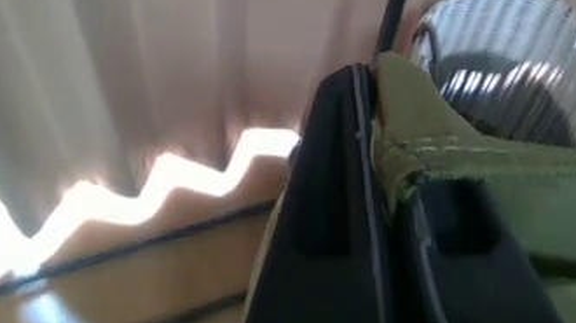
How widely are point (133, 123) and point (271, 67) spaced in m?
0.259

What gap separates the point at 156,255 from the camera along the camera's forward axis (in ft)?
3.680

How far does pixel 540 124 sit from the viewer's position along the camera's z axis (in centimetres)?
110.7

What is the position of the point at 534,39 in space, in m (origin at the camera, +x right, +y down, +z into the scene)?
(0.466, -0.231, 1.037)

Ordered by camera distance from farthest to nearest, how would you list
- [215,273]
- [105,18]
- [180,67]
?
1. [215,273]
2. [180,67]
3. [105,18]

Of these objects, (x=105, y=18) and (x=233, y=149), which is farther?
(x=233, y=149)

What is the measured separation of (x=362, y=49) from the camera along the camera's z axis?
110.3cm

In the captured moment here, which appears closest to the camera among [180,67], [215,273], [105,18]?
[105,18]

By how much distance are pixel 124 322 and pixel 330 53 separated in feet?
1.982

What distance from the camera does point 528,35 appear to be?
1040mm

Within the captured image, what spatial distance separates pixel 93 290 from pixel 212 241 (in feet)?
0.738

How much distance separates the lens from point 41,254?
110.5 centimetres

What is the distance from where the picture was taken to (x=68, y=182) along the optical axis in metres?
1.083

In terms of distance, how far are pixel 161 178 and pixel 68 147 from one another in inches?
8.56

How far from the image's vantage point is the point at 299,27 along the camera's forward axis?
3.201ft

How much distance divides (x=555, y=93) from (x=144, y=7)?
2.471 ft

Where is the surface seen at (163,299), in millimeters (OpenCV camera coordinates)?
(-223, 245, 1080)

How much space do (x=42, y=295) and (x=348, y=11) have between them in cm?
73.7

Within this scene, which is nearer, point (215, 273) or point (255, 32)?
point (255, 32)

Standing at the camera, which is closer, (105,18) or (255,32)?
(105,18)

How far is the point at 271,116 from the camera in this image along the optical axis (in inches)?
45.93

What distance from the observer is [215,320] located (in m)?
1.065

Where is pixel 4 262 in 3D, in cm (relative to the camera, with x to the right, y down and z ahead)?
(-50.8, 17.9, 108.9)
